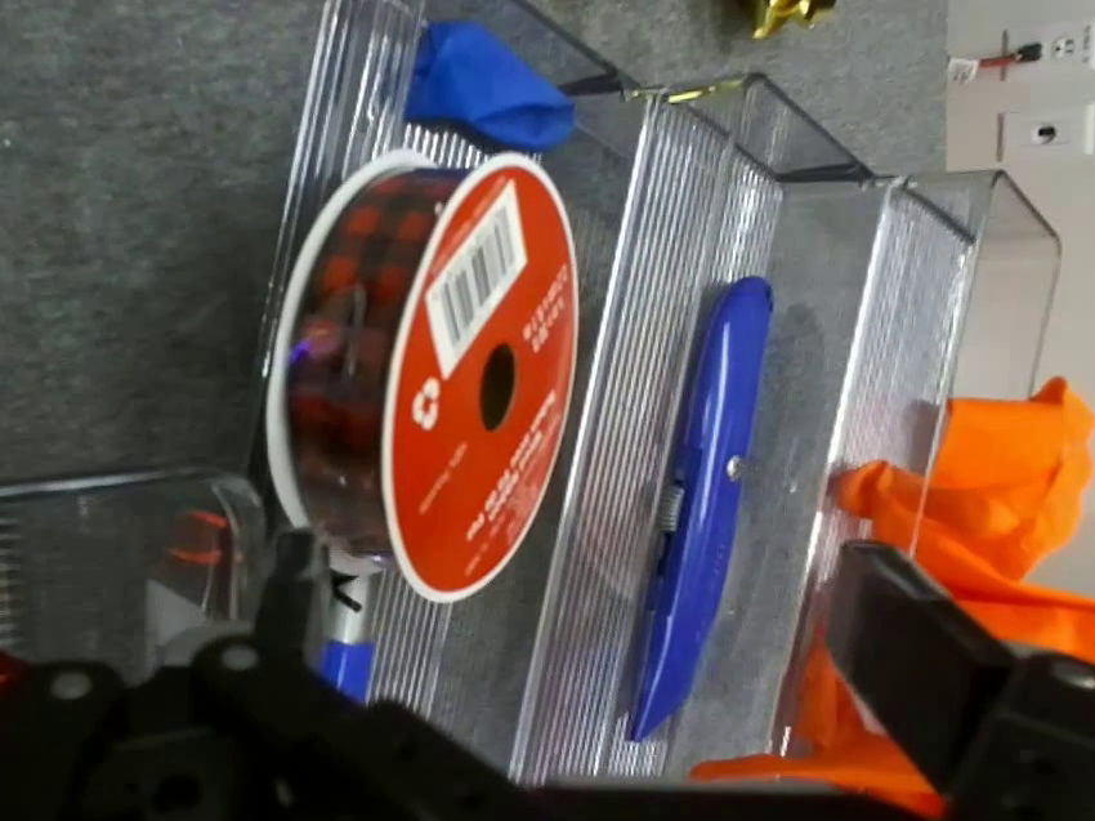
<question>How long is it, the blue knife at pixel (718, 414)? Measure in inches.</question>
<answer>6.1</answer>
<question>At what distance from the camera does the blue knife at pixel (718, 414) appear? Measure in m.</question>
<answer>0.320</answer>
